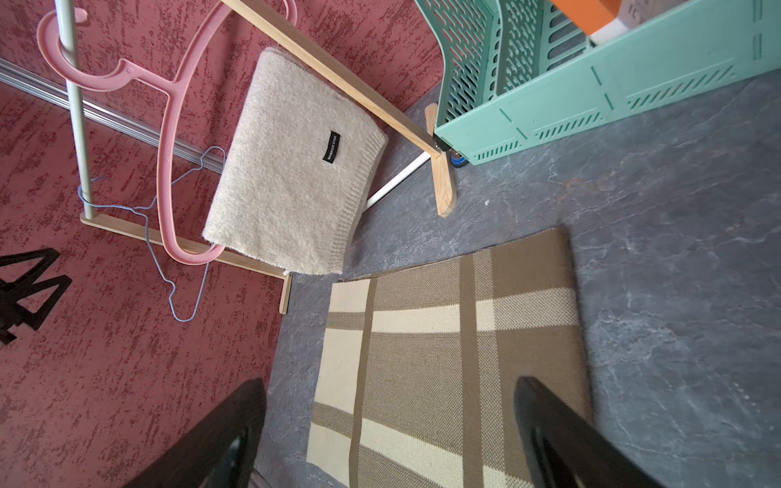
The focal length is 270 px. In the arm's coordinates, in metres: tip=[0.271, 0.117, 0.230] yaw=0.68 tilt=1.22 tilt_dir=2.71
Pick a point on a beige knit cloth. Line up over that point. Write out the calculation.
Beige knit cloth: pixel (289, 202)
Spot straight below the gripper: (602, 408)
Gap right in the picture ≈ -0.272 m
Gap up in the picture ≈ 0.256 m
Picture right, in the arm's axes = (cos(yaw), sin(yaw)) = (cos(0.68), sin(0.68)) = (0.778, 0.629)
Picture up, in the arm's axes = (-sin(yaw), cos(yaw)) = (-0.629, 0.778)
Move = gap right × picture right + gap up × picture up = -0.272 × (0.778, 0.629) + 0.256 × (-0.629, 0.778) = (-0.373, 0.028) m
New position = tip + move = (0.271, 0.117) + (-0.373, 0.028) = (-0.102, 0.145) m
Length of the move = √((-0.373)² + 0.028²) = 0.374 m
Already lined up (within 0.02 m)? 0.374 ≥ 0.02, so no
